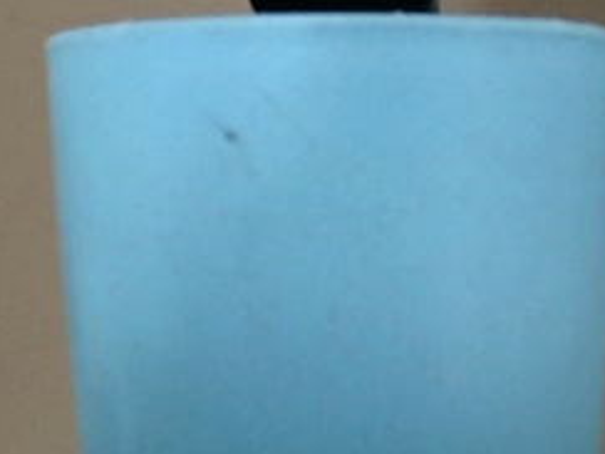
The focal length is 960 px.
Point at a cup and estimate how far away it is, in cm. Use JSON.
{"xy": [338, 224], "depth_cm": 10.6}
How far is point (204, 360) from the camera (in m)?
0.111
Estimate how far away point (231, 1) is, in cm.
56.7
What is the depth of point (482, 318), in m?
0.111
